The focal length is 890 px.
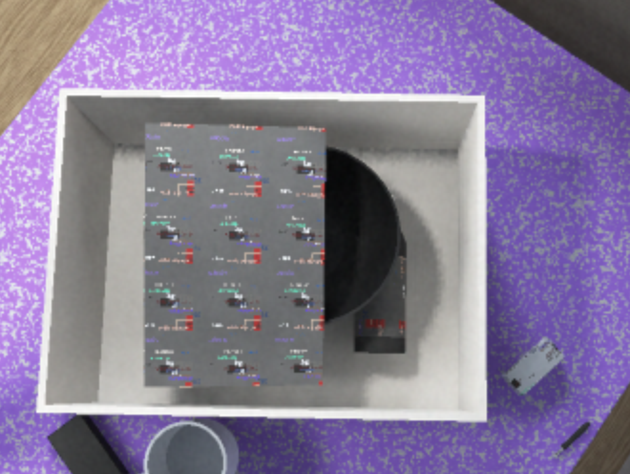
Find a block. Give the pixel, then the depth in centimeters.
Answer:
(88, 455), 93.9 centimeters

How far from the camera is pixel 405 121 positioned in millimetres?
901

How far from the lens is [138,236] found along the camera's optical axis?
99.9cm

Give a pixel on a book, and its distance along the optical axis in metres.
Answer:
(233, 255), 0.849 metres

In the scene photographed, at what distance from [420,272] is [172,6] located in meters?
0.42

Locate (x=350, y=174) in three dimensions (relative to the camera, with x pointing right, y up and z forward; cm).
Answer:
(3.7, 6.5, 93.2)

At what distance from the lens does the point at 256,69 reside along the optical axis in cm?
102.8

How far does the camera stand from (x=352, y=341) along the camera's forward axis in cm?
96.8

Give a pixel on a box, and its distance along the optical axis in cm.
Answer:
(533,366), 93.3 cm

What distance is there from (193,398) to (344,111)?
0.35m

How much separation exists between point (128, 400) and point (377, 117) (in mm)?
402

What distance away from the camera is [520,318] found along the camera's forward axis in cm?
96.7

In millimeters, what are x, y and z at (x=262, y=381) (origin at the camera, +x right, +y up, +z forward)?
(-50, -138, 854)

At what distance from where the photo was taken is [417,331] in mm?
966

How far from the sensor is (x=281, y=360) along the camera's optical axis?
856mm

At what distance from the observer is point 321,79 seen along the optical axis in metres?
1.02
